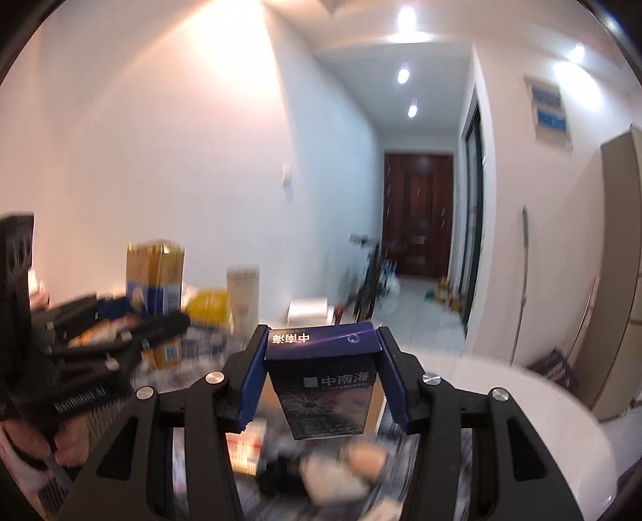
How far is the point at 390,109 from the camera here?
8.474 feet

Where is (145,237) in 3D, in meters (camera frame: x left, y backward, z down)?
(0.610, -0.698, -0.107)

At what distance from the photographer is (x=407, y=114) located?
264.5 centimetres

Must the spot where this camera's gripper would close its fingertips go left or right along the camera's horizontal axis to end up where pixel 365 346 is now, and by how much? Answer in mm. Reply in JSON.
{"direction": "right", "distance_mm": 18}

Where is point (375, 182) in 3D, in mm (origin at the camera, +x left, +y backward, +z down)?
(-815, -3434, -1259)

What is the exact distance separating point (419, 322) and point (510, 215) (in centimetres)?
158.7

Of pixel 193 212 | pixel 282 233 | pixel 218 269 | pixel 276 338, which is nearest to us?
pixel 276 338

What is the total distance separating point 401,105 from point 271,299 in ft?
8.847

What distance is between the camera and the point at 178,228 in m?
0.829

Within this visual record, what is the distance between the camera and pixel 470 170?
2399 mm

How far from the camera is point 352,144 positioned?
7.922 ft

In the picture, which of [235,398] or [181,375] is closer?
[235,398]

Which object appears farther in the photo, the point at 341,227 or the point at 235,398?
the point at 341,227

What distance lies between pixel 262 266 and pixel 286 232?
11.83 inches

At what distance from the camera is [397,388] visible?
0.254 ft

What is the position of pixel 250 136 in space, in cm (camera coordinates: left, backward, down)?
(35.3, -109.7, -67.3)

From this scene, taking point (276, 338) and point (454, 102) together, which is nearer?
point (276, 338)

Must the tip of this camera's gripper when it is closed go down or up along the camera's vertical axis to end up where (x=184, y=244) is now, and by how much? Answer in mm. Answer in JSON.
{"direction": "up", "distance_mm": 128}

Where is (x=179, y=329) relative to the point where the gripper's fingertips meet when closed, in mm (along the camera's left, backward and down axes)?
(99, -19, 7)

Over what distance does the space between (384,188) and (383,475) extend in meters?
4.224

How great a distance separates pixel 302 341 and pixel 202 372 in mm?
407

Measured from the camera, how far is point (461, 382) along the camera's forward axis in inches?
15.89

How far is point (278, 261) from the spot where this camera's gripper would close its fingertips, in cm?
138.7

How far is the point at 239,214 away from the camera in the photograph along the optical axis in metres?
1.132

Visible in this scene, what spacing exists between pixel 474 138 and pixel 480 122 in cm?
28.3

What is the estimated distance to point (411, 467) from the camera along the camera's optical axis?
0.677 feet

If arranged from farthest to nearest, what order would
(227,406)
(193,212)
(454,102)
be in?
(454,102), (193,212), (227,406)
